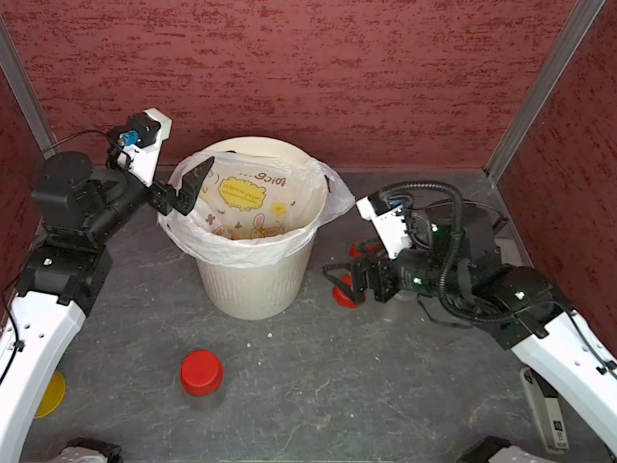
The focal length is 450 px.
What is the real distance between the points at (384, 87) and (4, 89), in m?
0.866
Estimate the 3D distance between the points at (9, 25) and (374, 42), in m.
0.775
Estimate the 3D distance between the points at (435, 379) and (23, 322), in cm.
75.4
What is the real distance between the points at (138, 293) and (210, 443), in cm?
34.6
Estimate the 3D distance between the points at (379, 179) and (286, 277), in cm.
52.5
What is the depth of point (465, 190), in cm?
120.4
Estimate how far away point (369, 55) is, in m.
0.997
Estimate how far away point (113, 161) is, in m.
0.602
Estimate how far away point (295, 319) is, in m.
0.962
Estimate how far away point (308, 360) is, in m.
0.907
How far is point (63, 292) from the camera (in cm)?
47.8
